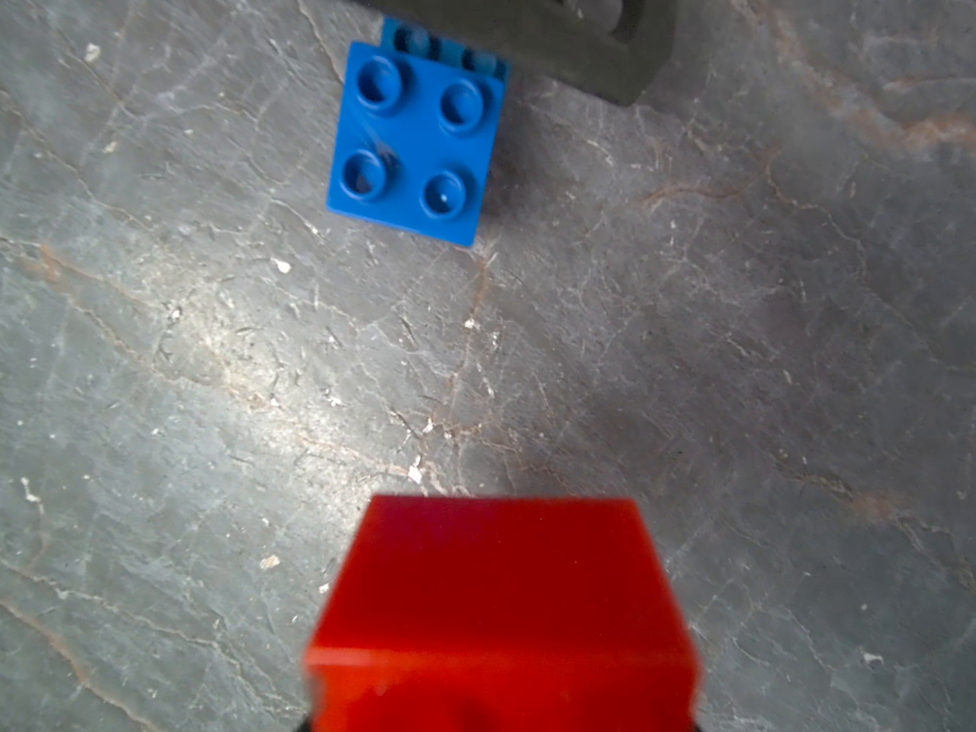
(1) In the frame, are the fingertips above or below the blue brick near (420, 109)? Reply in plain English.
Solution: The fingertips appear below the blue brick near (420, 109) in the frame.
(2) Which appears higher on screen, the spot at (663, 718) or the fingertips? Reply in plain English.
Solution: The fingertips are higher in the picture.
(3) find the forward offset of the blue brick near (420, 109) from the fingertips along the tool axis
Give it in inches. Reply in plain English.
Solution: Along the tool axis, the blue brick near (420, 109) sits beyond the tool tip by 1.4 inches.
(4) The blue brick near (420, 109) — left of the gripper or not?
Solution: Yes.
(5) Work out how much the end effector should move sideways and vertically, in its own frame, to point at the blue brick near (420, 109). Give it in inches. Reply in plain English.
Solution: In the gripper's frame, pointing the fingers straight at the blue brick near (420, 109) calls for a shift of 0.6 inches left and 3.5 inches up.
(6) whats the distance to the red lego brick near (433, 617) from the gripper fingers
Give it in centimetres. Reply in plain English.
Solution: The red lego brick near (433, 617) is located 3.8 centimetres from the end effector's fingertips.
